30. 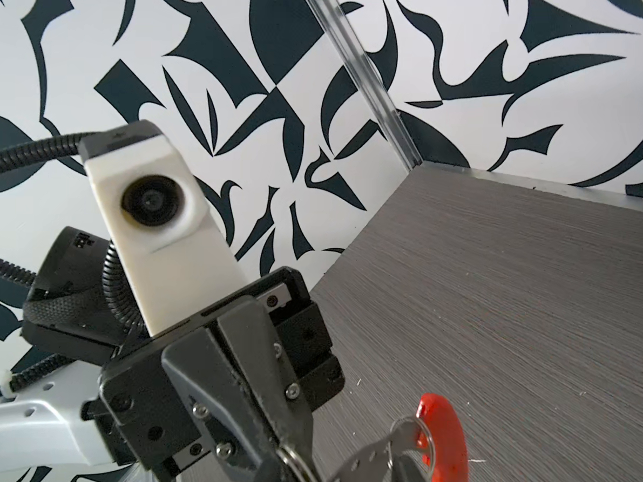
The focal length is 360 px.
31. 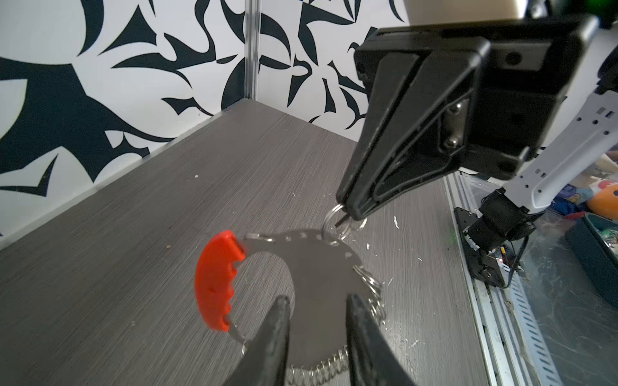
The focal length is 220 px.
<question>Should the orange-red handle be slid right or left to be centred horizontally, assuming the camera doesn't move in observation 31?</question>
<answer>Right</answer>
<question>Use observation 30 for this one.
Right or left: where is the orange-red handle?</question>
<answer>Right</answer>
